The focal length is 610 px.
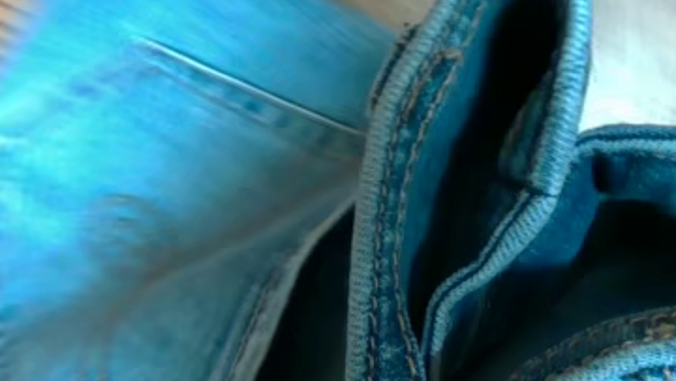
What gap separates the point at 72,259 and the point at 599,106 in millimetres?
213

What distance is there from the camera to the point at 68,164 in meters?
0.25

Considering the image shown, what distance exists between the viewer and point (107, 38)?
240 millimetres

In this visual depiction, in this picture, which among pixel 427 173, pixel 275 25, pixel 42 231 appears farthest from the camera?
pixel 42 231

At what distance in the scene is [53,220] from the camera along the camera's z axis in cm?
25.2

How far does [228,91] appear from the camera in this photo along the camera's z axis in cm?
23.6

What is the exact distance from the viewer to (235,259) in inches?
9.44

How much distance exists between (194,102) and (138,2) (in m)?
0.04

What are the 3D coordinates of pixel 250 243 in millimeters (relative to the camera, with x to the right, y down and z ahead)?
(-32, 20, 239)

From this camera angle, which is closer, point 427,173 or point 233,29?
point 427,173

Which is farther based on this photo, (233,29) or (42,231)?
(42,231)

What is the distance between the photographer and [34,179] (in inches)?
9.87

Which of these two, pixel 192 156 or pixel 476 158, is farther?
pixel 192 156

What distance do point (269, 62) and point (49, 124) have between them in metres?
0.09

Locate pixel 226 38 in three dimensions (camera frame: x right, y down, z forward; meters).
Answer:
(-0.040, -0.055, 0.234)

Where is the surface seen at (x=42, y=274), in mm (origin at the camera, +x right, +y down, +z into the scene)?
(-115, 34, 255)

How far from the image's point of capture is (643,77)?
8.69 inches

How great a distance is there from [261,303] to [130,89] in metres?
0.09

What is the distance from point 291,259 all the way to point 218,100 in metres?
0.07

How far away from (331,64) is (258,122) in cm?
3.5

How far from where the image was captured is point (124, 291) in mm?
251

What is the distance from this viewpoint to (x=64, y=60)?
24.3 centimetres

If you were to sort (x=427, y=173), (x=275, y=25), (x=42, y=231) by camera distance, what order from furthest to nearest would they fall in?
(x=42, y=231), (x=275, y=25), (x=427, y=173)
